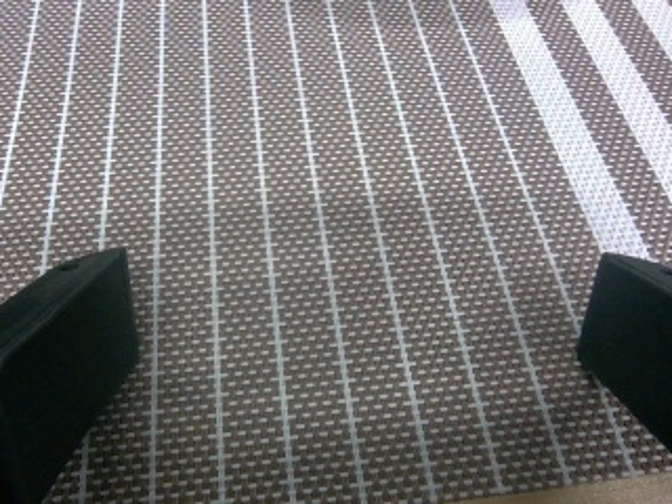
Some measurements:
**Question:** Is the spot at pixel (656, 99) or is the spot at pixel (173, 452) the farther one from the camera? Tell me briefly.
**Answer:** The spot at pixel (656, 99) sits farther back.

**Question:** Is the spot at pixel (662, 295) or is the spot at pixel (156, 124) the farther one from the camera? Tell me briefly.
**Answer:** The spot at pixel (156, 124) sits farther back.

**Question:** Is the spot at pixel (633, 137) or is the spot at pixel (593, 452) the farther one from the camera? Tell me briefly.
**Answer:** The spot at pixel (633, 137) sits farther back.

